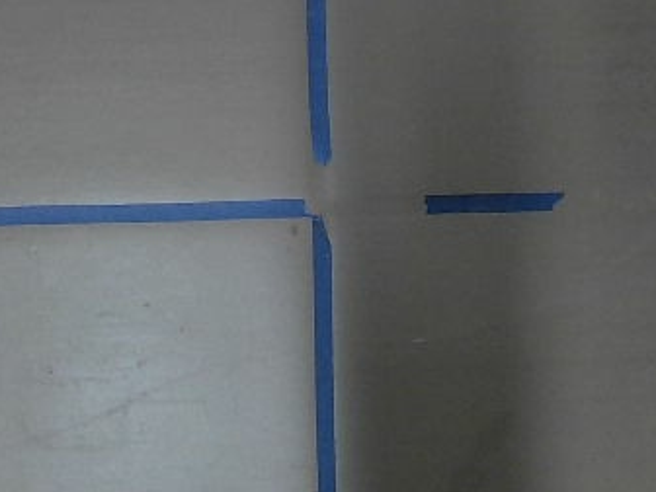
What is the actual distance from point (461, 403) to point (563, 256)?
0.097m

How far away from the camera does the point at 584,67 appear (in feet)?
1.571

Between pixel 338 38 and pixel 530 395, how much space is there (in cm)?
22.0

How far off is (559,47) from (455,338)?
0.165 metres

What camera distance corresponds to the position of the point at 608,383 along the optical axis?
1.641 ft

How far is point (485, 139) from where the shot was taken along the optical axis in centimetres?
48.3

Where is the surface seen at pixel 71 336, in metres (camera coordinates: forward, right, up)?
(0.492, -0.140, -0.050)

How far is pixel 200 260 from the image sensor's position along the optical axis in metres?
0.488

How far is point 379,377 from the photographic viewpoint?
49.8 cm

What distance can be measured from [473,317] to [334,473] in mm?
116

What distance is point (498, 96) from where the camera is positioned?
480 mm

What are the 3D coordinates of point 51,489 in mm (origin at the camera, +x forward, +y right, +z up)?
(502, -154, -136)

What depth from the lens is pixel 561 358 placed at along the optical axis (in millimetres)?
498

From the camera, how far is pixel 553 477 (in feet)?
1.662

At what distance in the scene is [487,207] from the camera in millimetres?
487

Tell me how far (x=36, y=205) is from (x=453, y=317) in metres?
0.234

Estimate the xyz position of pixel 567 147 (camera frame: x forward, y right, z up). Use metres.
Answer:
(0.484, 0.127, 0.053)

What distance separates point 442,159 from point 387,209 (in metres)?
0.040
